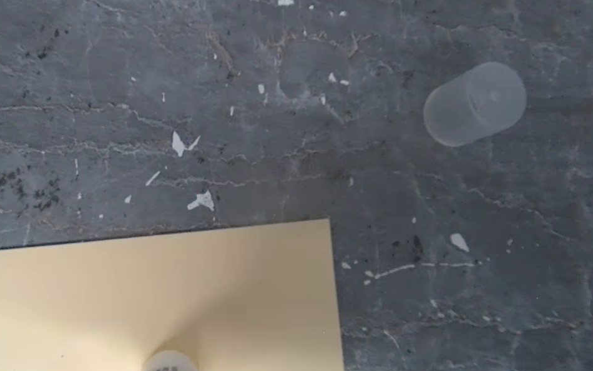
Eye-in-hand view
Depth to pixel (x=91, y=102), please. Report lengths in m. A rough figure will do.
It's 0.16 metres away.
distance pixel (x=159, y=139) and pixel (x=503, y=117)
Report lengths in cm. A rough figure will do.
Best guess: 13 centimetres.
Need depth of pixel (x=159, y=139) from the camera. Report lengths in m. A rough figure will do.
It's roughly 0.17 metres from the lens.
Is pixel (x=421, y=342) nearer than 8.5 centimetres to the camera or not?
No.
